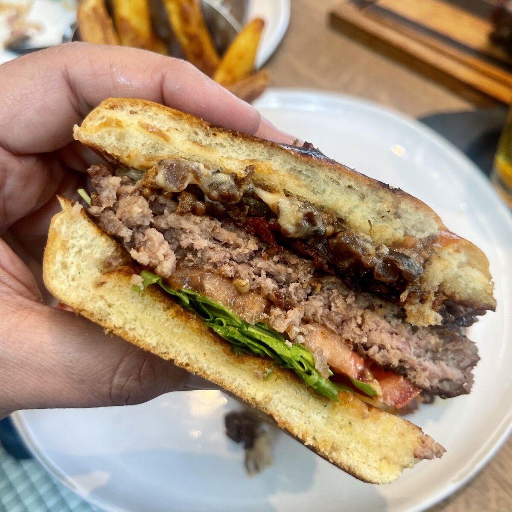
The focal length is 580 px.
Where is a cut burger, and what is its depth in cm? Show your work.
Location: (274, 280)
Edge pixels: (75, 135), (471, 384)
Span in pixels = √((471 - 75)² + (384 - 135)²) = 468 px
Real span ≈ 11.4 cm
Distance = focal length × real span / span in pixels = 580 × 11.4 / 468 = 14.1 cm
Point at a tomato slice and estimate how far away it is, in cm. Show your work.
Location: (394, 388)
Edge pixels: (371, 369), (410, 400)
Span in pixels = √((410 - 371)² + (400 - 369)²) = 50 px
Real span ≈ 1.2 cm
Distance = focal length × real span / span in pixels = 580 × 1.2 / 50 = 13.9 cm
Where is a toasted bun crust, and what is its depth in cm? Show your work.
Location: (305, 181)
Edge pixels: (96, 108), (489, 274)
Span in pixels = √((489 - 96)² + (274 - 108)²) = 427 px
Real span ≈ 10.6 cm
Distance = focal length × real span / span in pixels = 580 × 10.6 / 427 = 14.4 cm
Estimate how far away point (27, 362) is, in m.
0.139
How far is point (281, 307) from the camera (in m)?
0.142
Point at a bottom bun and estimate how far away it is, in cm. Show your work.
Location: (215, 358)
Edge pixels: (46, 248), (409, 466)
Span in pixels = √((409 - 46)² + (466 - 248)²) = 423 px
Real span ≈ 10.0 cm
Distance = focal length × real span / span in pixels = 580 × 10.0 / 423 = 13.7 cm
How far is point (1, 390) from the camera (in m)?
0.139
